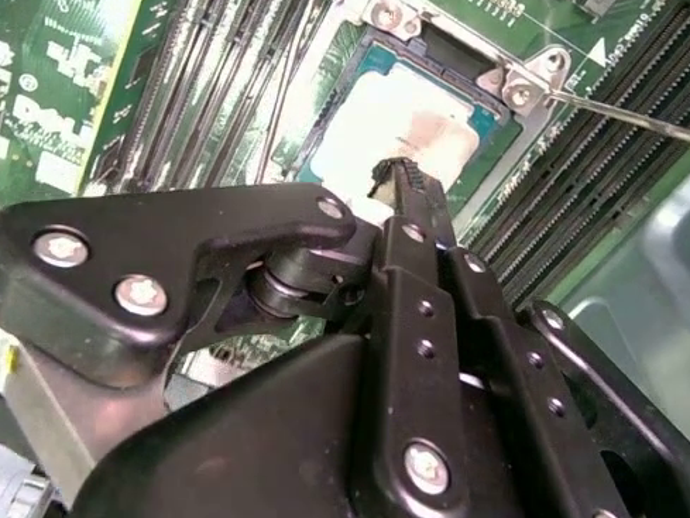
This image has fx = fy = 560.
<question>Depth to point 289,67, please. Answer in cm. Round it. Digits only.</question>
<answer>17</answer>
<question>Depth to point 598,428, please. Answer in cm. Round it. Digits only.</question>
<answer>11</answer>
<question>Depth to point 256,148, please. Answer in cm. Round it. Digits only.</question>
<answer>18</answer>
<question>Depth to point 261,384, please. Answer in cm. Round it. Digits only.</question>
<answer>7</answer>
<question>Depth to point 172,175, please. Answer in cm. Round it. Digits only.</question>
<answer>19</answer>
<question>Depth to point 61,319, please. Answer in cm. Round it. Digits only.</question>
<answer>7</answer>
